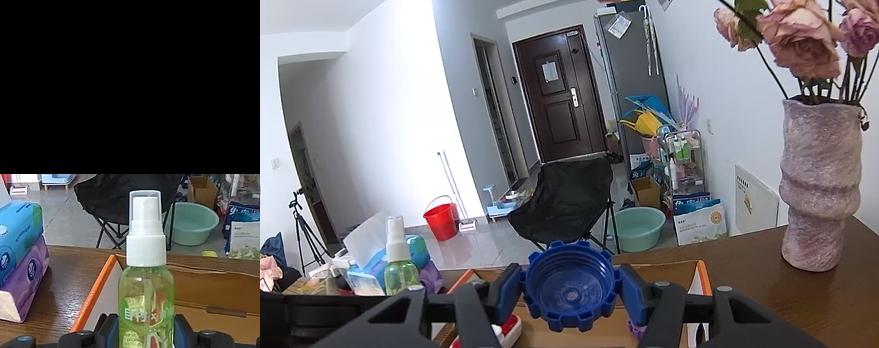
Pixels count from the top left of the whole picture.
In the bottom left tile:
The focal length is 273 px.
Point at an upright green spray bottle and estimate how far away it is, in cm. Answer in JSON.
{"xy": [146, 302], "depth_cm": 13.3}
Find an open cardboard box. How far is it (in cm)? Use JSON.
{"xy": [240, 291], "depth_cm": 34.6}
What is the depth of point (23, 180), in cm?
252.9
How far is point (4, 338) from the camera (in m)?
0.31
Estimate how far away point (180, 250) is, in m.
1.77
